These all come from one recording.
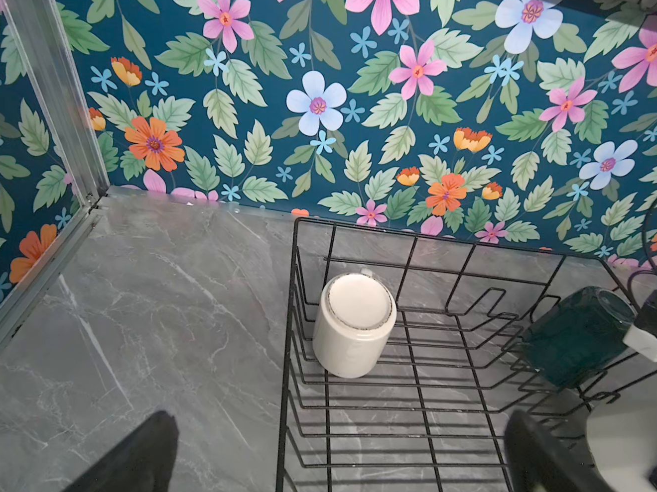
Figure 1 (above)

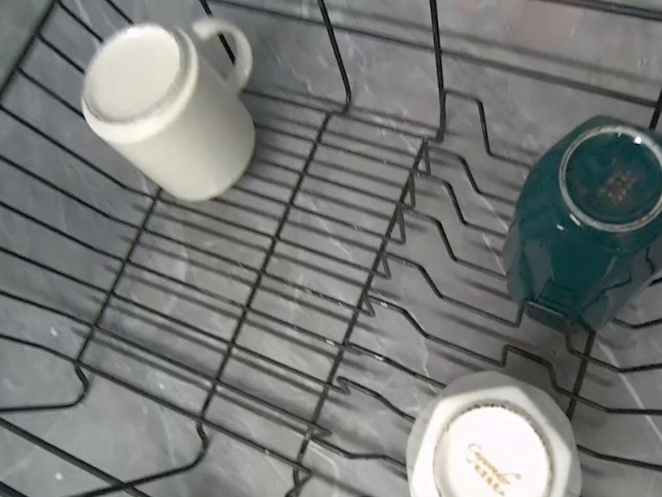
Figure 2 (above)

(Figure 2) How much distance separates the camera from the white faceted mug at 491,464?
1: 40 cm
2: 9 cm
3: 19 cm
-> 3
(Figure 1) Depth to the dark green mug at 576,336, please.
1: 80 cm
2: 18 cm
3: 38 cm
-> 3
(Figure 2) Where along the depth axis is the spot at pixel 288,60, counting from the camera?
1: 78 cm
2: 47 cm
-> 2
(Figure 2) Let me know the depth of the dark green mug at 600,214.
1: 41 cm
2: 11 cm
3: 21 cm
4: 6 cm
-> 3
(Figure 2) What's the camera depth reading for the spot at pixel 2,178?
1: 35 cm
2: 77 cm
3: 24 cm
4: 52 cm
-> 4
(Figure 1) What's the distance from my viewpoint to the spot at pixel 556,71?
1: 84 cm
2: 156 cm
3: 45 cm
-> 3
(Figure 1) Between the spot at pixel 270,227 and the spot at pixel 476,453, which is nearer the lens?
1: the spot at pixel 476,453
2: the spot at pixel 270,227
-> 1
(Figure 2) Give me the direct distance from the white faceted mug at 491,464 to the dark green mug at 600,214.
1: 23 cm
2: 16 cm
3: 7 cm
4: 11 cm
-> 4
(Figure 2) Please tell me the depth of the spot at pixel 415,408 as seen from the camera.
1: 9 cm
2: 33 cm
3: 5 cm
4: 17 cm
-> 2
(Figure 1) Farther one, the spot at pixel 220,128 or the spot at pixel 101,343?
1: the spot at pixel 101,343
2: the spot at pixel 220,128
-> 2
